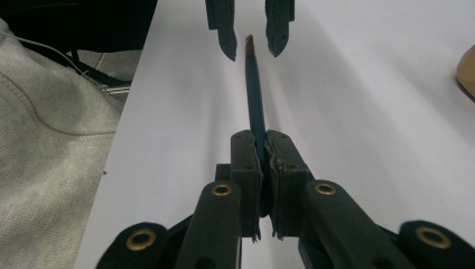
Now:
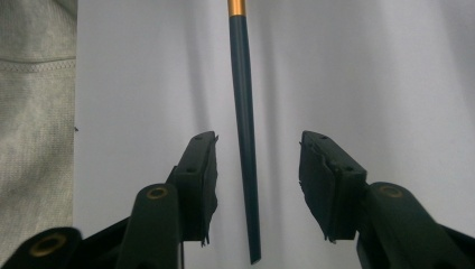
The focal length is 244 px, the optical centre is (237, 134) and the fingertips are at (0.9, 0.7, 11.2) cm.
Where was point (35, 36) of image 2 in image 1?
[86, 118]
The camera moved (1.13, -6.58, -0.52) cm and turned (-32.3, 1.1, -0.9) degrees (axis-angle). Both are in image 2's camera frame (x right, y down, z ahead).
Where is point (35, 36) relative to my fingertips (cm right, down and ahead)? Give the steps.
Same point in image 1: (86, 118)
Lens distortion: small
Corrected for the turn = (86, 118) rotated by (32.3, -1.1, 0.9) degrees = (44, -49)
Parallax in y = -49 - 36 = -85 px
Pixels from centre = -49 - 134 = -183 px
Depth = (focal length × move down - pixels from centre × move ahead) / parallax = (244 × (-6.58) - (-183) × (-0.52)) / (-85) = (-1605.52 - 95.16) / (-85) = -1700.68 / (-85) = 20.0 cm
Right of the camera ≈ -16.7 cm
Down from the camera ≈ -8.1 cm
Offset = (right, down, depth) - fingertips = (-16.7, -8.1, 20.0) - (0.9, 0.7, 11.2) = (-17.6, -8.8, 8.8) cm
Between the fingers? no
